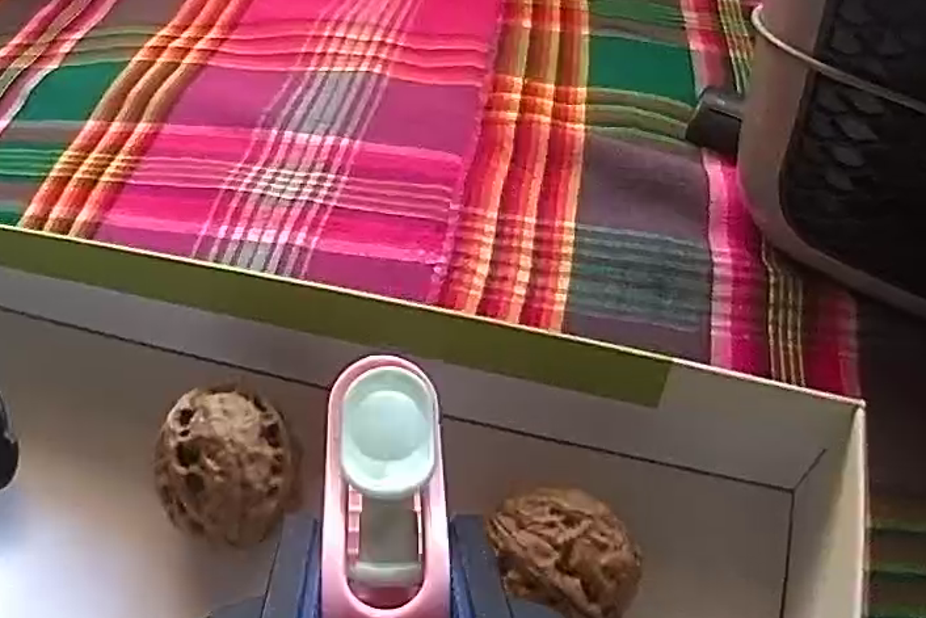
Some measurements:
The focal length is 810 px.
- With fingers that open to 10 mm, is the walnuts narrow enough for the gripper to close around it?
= No
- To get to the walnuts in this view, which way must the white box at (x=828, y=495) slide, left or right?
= left
